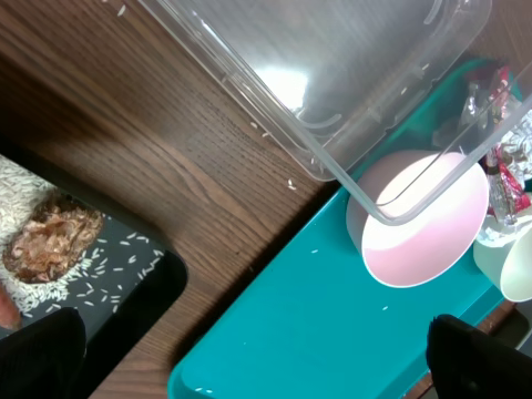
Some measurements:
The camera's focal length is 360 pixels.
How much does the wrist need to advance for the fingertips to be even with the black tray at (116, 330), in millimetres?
132
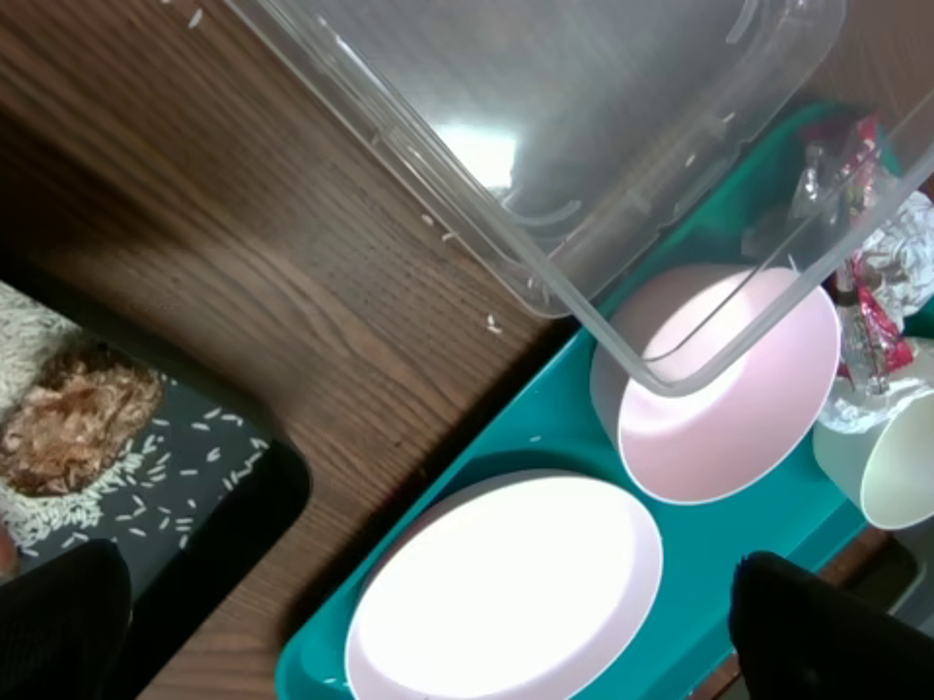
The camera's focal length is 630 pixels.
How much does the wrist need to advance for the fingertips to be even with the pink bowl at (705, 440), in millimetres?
208
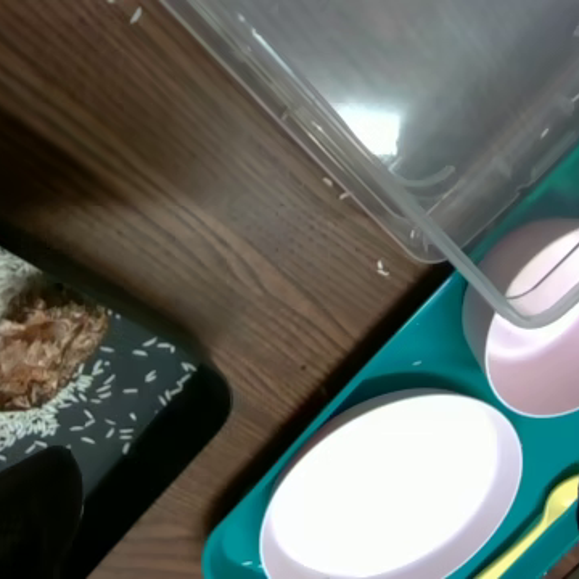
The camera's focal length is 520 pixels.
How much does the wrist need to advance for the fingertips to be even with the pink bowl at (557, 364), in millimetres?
207
